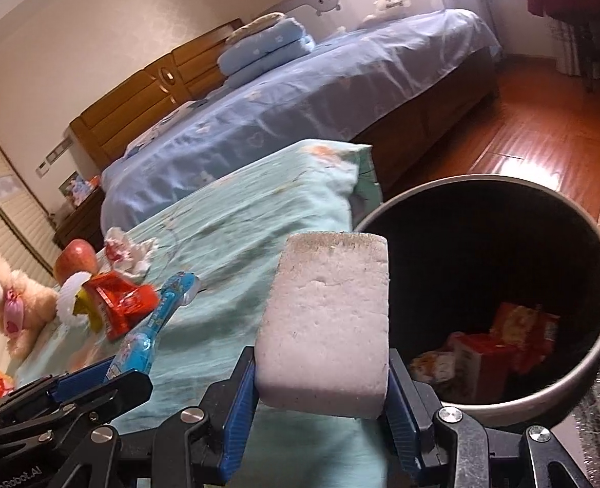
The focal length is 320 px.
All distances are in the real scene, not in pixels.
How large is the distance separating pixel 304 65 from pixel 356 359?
0.884 m

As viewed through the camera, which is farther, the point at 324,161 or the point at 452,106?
the point at 452,106

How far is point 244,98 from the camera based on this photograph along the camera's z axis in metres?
0.723

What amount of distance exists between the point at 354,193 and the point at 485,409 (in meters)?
0.430

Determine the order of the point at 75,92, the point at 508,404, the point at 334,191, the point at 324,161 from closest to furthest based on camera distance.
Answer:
the point at 508,404, the point at 334,191, the point at 324,161, the point at 75,92

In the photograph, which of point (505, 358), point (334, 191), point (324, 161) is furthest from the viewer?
point (324, 161)

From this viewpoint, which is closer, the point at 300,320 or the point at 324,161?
the point at 300,320

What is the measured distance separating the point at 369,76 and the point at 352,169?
0.562m

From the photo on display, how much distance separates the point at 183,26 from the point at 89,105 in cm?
106.0

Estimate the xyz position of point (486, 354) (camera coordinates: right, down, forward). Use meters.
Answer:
(0.143, 0.082, 0.201)

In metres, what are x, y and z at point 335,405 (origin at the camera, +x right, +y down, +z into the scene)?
(0.011, 0.052, 0.092)

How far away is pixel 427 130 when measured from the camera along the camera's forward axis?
1036mm

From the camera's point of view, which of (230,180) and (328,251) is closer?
(328,251)

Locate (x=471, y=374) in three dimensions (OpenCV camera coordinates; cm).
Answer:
(13.6, 10.1, 20.9)

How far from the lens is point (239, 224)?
31.9 centimetres

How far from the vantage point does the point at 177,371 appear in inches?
8.00

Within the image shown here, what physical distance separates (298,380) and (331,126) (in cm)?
76.8

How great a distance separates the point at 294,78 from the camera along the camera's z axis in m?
0.748

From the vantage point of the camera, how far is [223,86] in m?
2.222

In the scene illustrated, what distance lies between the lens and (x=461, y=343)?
9.02 inches

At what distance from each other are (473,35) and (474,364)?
1484 millimetres

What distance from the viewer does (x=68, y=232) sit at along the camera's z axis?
6.057 feet

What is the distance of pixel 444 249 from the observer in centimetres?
27.0
